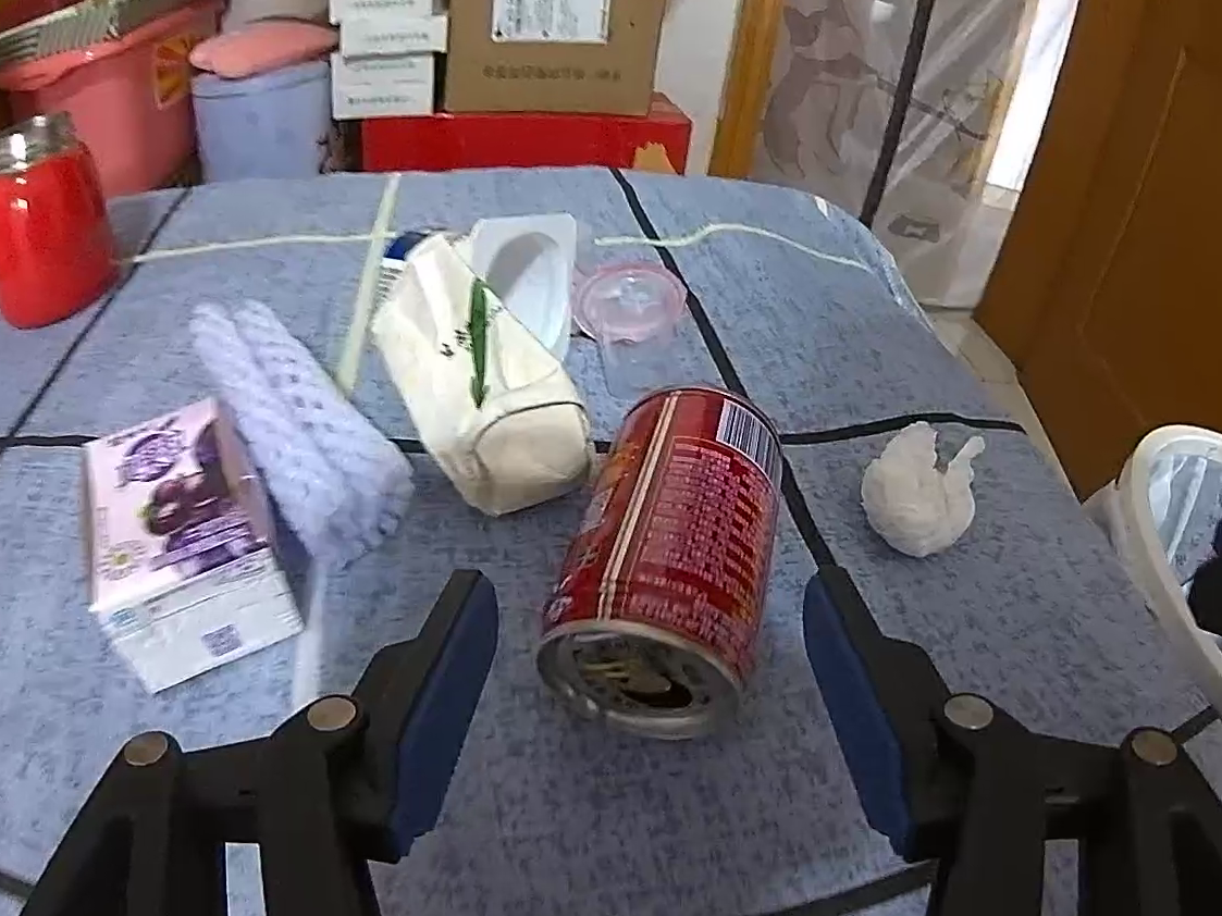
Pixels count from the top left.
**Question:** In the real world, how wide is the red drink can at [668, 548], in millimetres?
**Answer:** 47 mm

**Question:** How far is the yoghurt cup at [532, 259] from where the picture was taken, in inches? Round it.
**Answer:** 10 in

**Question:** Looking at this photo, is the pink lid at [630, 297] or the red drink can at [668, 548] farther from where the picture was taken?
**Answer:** the pink lid

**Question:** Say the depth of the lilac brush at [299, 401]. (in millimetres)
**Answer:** 181 mm

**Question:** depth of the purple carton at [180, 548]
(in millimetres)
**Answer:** 128 mm

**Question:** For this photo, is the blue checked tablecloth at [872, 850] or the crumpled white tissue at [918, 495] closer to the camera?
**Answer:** the blue checked tablecloth

